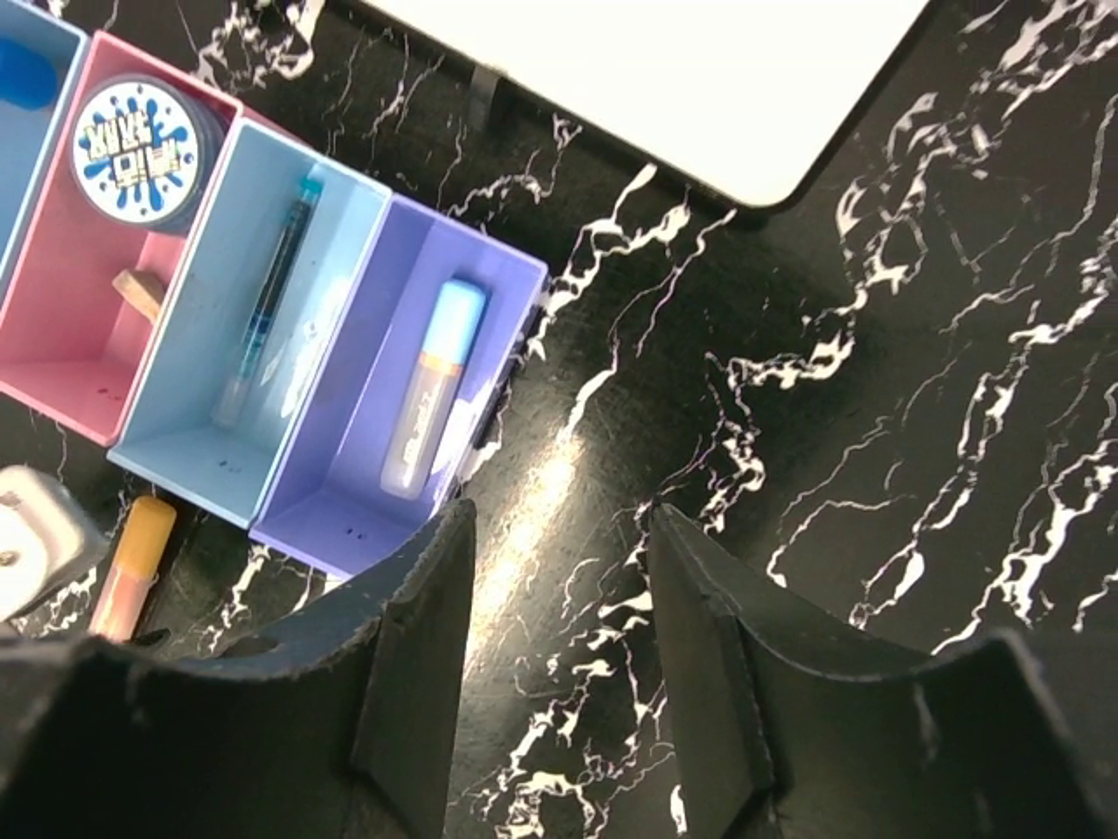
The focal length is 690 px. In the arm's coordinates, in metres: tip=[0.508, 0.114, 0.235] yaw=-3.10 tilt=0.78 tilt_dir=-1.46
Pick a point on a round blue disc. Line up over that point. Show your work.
Round blue disc: at (140, 149)
Going straight down, the gripper lands at: (591, 424)
Offset right in the image ≈ -0.193 m
Offset up in the image ≈ 0.128 m
Image right, in the arm's axes = (cos(yaw), sin(yaw)) = (cos(-3.10), sin(-3.10)) = (-0.999, -0.042)
Image up, in the arm's axes = (-sin(yaw), cos(yaw)) = (0.042, -0.999)
Move = offset right × image right + offset up × image up = -0.193 × (-0.999, -0.042) + 0.128 × (0.042, -0.999) = (0.198, -0.120) m
New position = tip + move = (0.508, 0.114) + (0.198, -0.120) = (0.706, -0.006) m
Distance to move = √(0.198² + (-0.120)²) = 0.232 m
Lined up before moving (within 0.02 m)? 0.232 ≥ 0.02, so no
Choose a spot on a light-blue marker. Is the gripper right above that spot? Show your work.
Light-blue marker: at (432, 387)
Going straight down, the gripper lands at: (591, 424)
Offset right in the image ≈ -0.080 m
Offset up in the image ≈ 0.022 m
Image right, in the arm's axes = (cos(yaw), sin(yaw)) = (cos(-3.10), sin(-3.10)) = (-0.999, -0.042)
Image up, in the arm's axes = (-sin(yaw), cos(yaw)) = (0.042, -0.999)
Move = offset right × image right + offset up × image up = -0.080 × (-0.999, -0.042) + 0.022 × (0.042, -0.999) = (0.081, -0.019) m
New position = tip + move = (0.508, 0.114) + (0.081, -0.019) = (0.589, 0.095) m
Distance to move = √(0.081² + (-0.019)²) = 0.083 m
Lined up (within 0.02 m)? 0.083 ≥ 0.02, so no
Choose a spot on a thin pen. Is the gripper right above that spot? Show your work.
Thin pen: at (271, 289)
Going straight down, the gripper lands at: (591, 424)
Offset right in the image ≈ -0.169 m
Offset up in the image ≈ 0.074 m
Image right, in the arm's axes = (cos(yaw), sin(yaw)) = (cos(-3.10), sin(-3.10)) = (-0.999, -0.042)
Image up, in the arm's axes = (-sin(yaw), cos(yaw)) = (0.042, -0.999)
Move = offset right × image right + offset up × image up = -0.169 × (-0.999, -0.042) + 0.074 × (0.042, -0.999) = (0.172, -0.067) m
New position = tip + move = (0.508, 0.114) + (0.172, -0.067) = (0.680, 0.047) m
Distance to move = √(0.172² + (-0.067)²) = 0.185 m
Lined up (within 0.02 m)? 0.185 ≥ 0.02, so no
